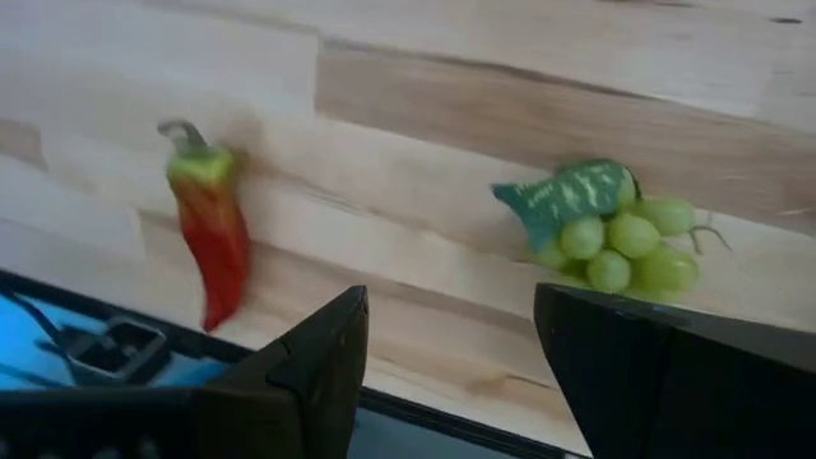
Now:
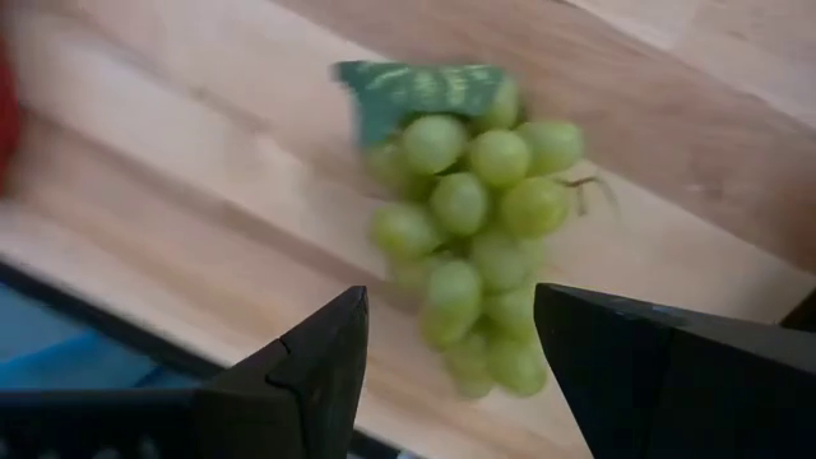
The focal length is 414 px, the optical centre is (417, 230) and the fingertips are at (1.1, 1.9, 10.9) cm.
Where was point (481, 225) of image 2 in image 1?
[627, 284]
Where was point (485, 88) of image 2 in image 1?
[612, 188]
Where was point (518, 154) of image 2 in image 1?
[649, 237]
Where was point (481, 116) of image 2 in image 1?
[614, 210]
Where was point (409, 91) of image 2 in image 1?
[560, 204]
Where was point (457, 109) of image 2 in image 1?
[598, 211]
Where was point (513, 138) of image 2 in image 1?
[642, 223]
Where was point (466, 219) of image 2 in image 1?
[617, 283]
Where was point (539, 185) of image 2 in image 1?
[672, 257]
